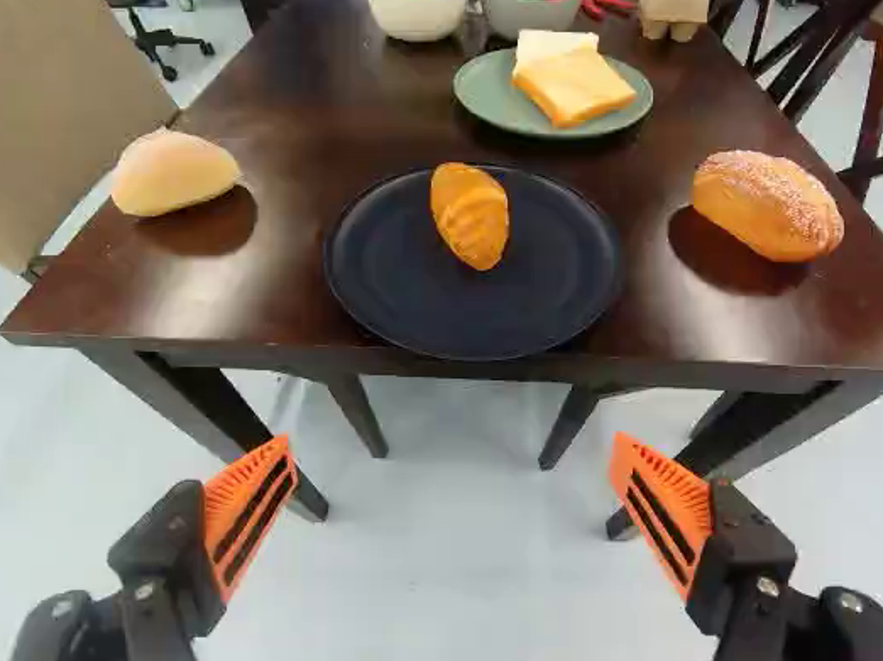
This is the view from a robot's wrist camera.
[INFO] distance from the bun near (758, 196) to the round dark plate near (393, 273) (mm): 320
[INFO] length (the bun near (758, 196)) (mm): 130
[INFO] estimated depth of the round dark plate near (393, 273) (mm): 348
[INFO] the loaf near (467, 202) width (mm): 64
